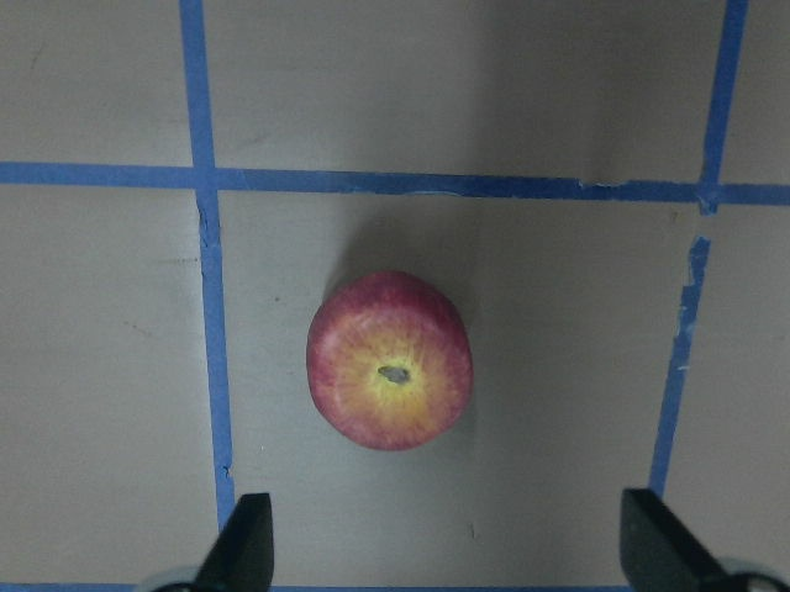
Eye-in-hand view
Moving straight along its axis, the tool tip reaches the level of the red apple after 7.1 cm.
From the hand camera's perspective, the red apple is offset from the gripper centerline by 3.1 cm up.
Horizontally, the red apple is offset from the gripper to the left.
